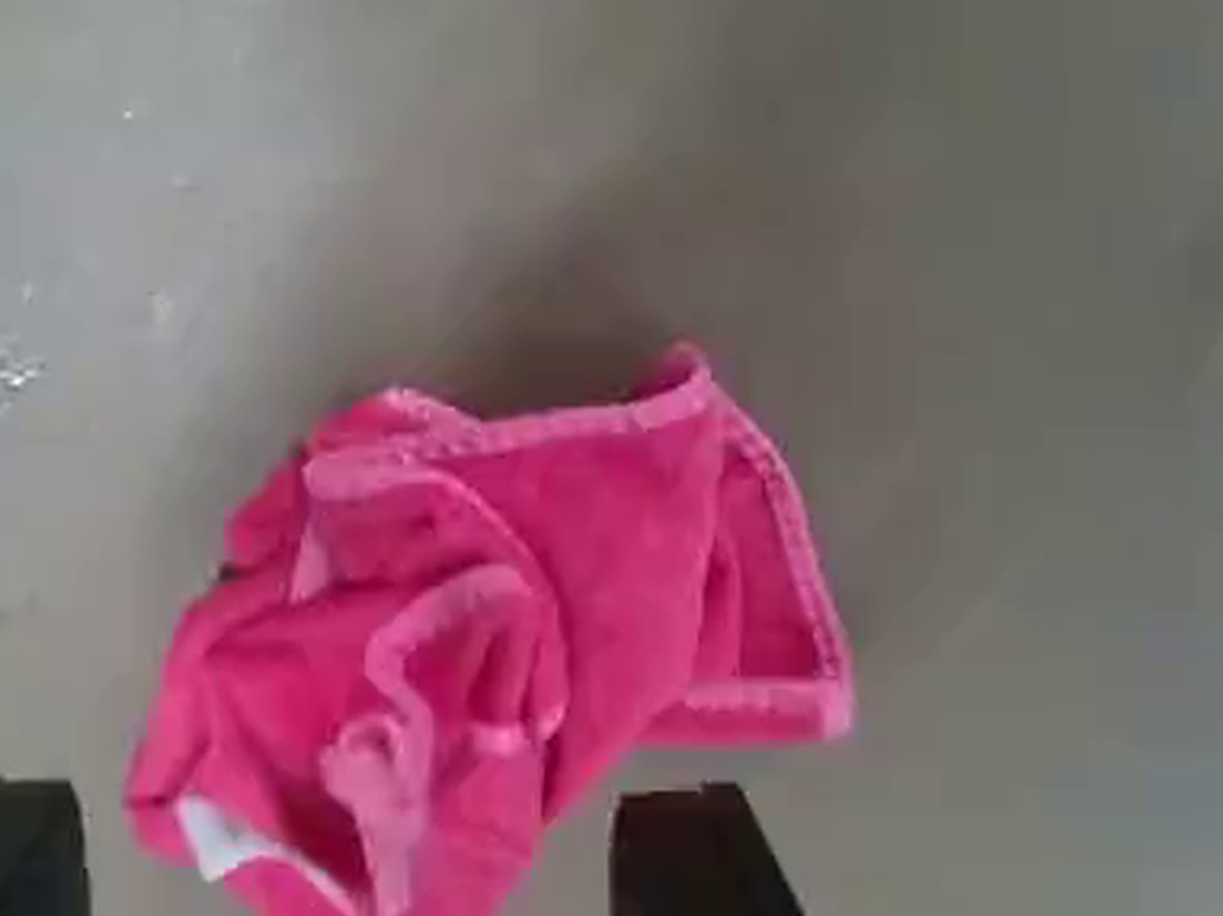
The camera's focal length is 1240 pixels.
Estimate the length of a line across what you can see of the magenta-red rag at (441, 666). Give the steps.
True size: about 15.0 cm
Endpoints: (152, 850), (777, 455)
Size in the image = sqrt((777 - 152)^2 + (850 - 455)^2) = 739 px
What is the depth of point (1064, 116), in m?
0.213
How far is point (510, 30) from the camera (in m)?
0.210
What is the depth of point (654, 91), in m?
0.213
